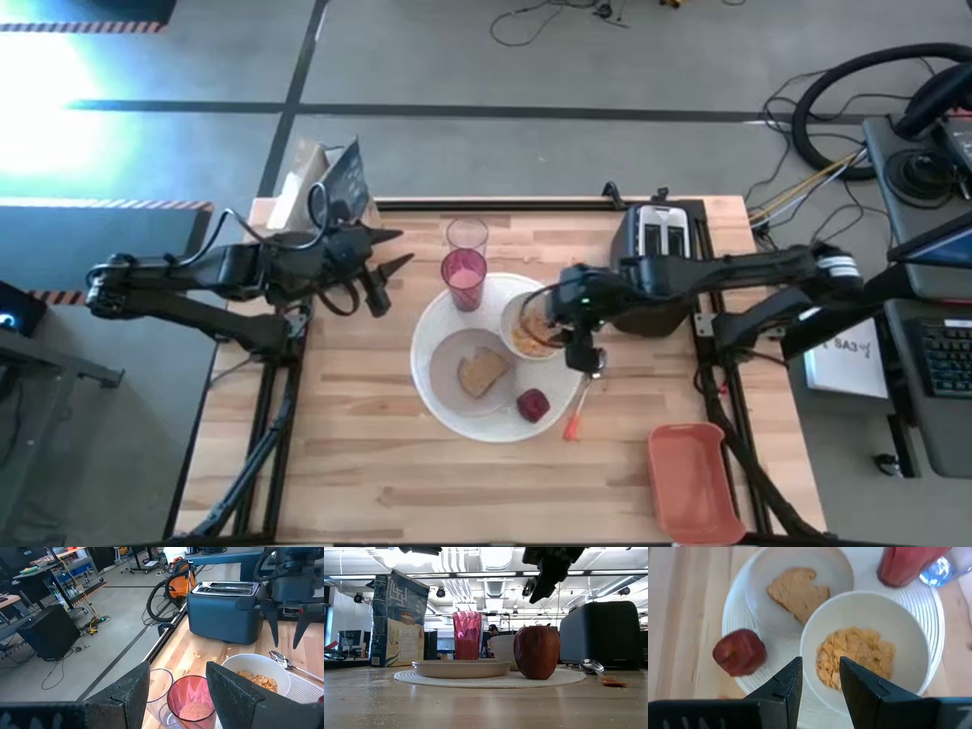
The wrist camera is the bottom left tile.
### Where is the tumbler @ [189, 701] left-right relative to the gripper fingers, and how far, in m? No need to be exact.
For the tumbler @ [189, 701]: 0.05 m right.

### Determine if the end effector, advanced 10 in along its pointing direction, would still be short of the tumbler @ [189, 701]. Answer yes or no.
No

